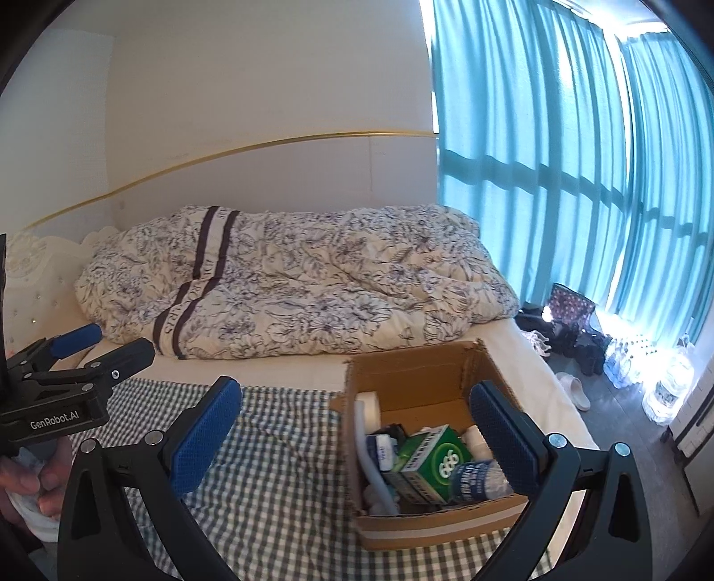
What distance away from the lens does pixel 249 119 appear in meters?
1.054

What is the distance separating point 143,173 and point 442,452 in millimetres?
1857

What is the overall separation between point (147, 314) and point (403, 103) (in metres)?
1.339

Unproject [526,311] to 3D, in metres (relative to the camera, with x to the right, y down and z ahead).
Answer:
(1.144, 0.073, 1.603)

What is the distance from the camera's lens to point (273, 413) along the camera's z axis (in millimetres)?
500

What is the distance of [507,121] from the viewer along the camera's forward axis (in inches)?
41.36

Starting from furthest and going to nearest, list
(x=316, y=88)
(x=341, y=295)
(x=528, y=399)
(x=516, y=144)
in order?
(x=516, y=144) > (x=316, y=88) > (x=341, y=295) > (x=528, y=399)

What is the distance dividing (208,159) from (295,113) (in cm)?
50.1

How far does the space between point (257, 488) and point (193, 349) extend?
1.464 feet

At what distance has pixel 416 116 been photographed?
1053 millimetres

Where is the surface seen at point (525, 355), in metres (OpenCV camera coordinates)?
(0.401, 0.131, 0.558)

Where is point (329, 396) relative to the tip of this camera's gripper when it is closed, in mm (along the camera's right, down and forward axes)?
(-55, 153, 390)

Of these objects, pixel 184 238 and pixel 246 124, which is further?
pixel 246 124

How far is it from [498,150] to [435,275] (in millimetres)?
989

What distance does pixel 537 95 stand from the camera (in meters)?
0.943

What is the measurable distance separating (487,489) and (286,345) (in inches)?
20.52

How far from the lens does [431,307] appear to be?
0.626m

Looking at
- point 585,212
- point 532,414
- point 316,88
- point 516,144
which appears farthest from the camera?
point 585,212

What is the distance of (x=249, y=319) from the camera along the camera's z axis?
0.688 meters

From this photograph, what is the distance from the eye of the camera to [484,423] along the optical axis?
0.325 ft

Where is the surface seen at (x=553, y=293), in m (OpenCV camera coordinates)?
(1.341, -0.045, 1.532)

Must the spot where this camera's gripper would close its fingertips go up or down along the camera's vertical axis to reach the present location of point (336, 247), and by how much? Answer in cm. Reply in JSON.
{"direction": "up", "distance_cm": 20.4}

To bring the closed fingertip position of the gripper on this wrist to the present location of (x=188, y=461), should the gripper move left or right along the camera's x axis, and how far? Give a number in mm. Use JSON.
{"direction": "left", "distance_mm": 56}

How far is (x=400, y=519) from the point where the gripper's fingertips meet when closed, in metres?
0.180

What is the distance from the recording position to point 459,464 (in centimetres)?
29.5

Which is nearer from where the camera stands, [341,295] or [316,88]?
[341,295]

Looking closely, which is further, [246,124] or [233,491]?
[246,124]
